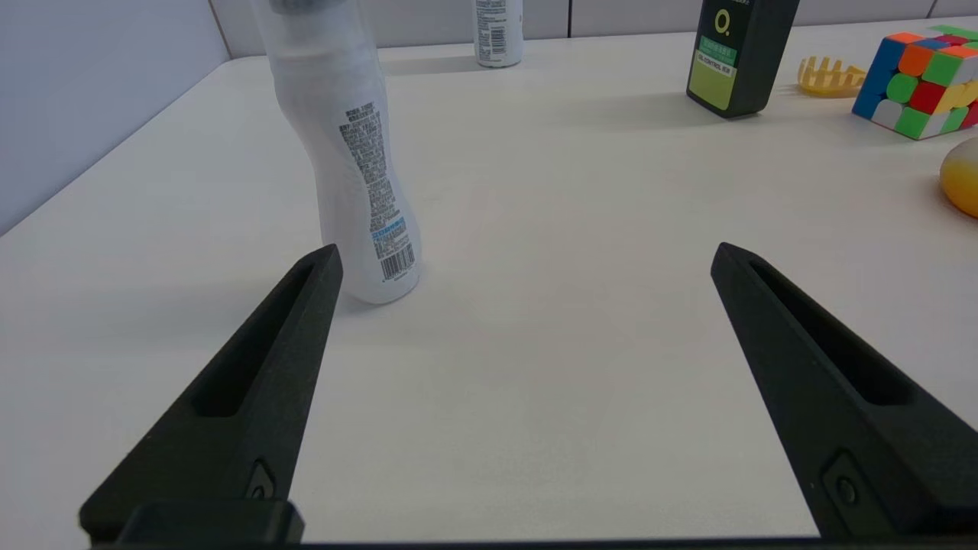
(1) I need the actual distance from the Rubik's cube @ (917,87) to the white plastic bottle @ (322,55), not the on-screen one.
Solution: 0.392m.
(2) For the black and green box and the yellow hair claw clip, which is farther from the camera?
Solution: The yellow hair claw clip.
